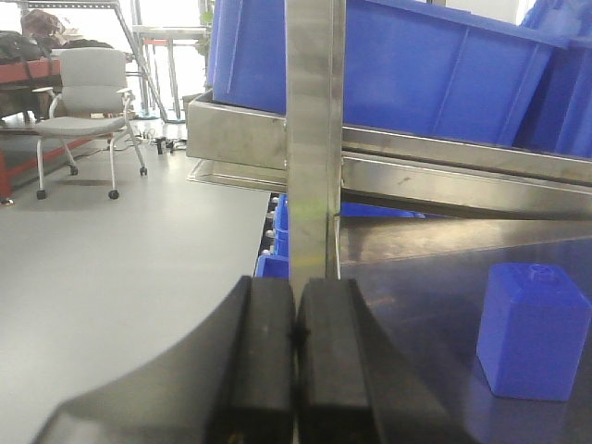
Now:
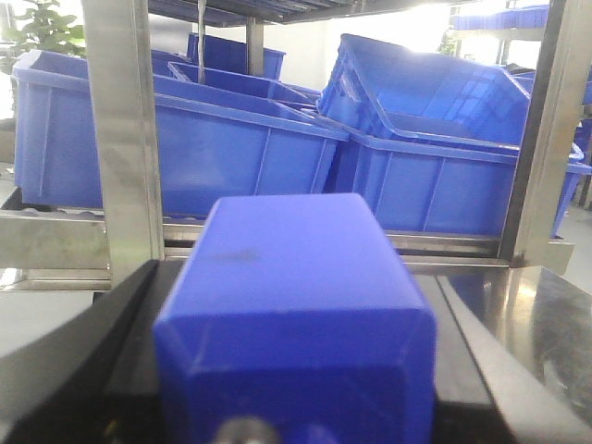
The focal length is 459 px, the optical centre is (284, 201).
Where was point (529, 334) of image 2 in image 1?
out of view
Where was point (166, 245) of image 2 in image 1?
[343, 149]
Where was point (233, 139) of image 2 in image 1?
[423, 41]
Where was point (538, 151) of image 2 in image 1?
out of view
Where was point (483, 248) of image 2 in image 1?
out of view
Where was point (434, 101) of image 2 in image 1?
out of view
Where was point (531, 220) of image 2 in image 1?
out of view
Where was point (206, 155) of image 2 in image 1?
[391, 59]
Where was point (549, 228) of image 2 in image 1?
out of view
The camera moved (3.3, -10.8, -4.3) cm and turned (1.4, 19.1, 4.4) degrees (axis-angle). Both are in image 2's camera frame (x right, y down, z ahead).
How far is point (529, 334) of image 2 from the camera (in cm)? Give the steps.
In image 1: out of view, so can't triangulate
Estimated depth ≈ 58.1 cm
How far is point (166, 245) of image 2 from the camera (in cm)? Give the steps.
In image 1: (343, 149)
Lens distortion: small
Without the rotation = (343, 149) rotated by (-1.4, -19.1, -4.4) degrees = (185, 161)
Parallax in y = 161 - 245 = -84 px
Pixels from centre = 161 - 201 = -40 px
Depth = (focal length × move down - pixels from centre × move ahead) / parallax = (459 × (-10.8) - (-40) × (-4.3)) / (-84) = (-4957.2 - 172) / (-84) = -5129.2 / (-84) = 61.1 cm
